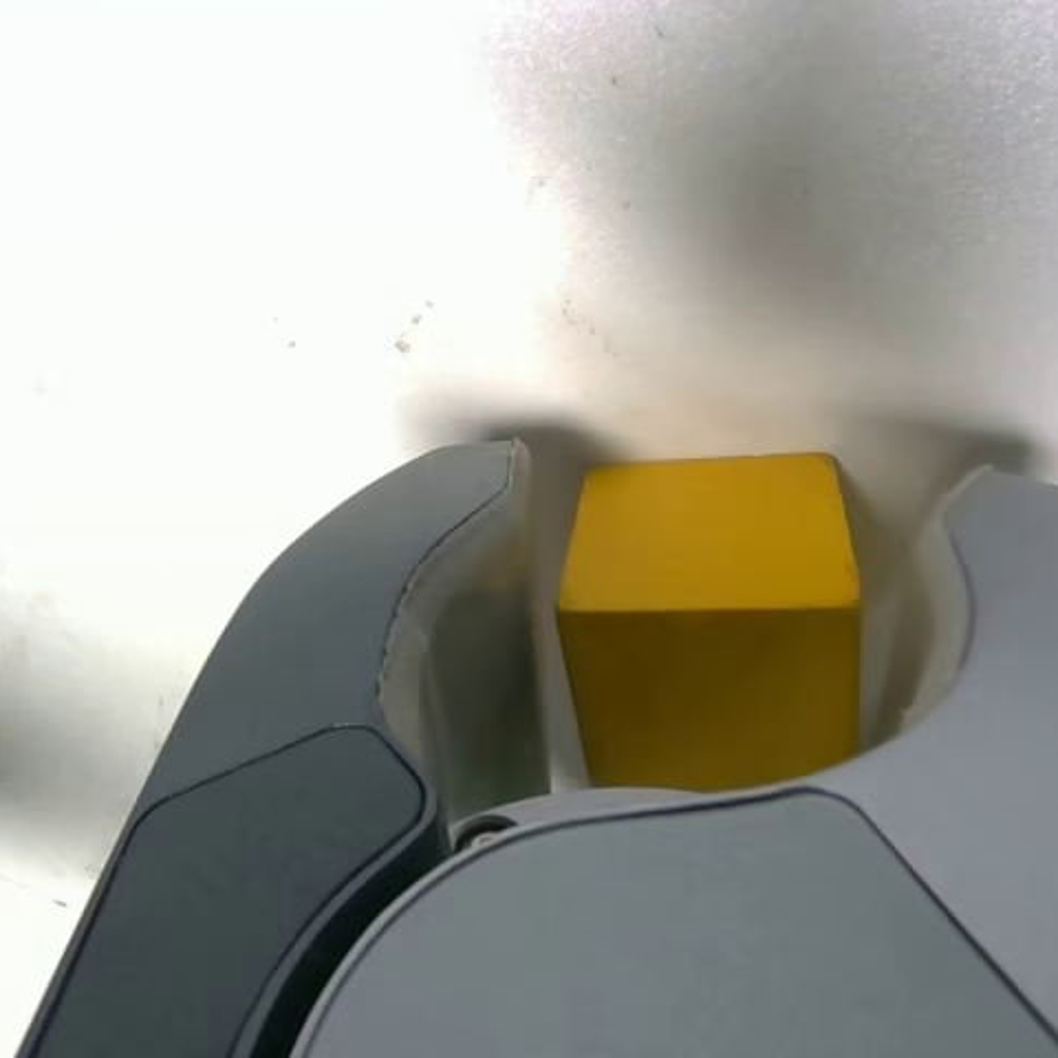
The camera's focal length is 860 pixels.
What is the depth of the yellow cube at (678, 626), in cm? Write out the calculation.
Actual size: about 3.8 cm
Edge pixels: (560, 634), (857, 615)
Size in pixels = sqrt((857 - 560)^2 + (634 - 615)^2) = 298 px
Depth = focal length * actual size / size in pixels = 860 * 3.8 / 298 = 11.0 cm
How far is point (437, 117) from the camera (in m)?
0.123
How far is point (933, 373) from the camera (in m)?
0.130
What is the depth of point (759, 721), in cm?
11.9
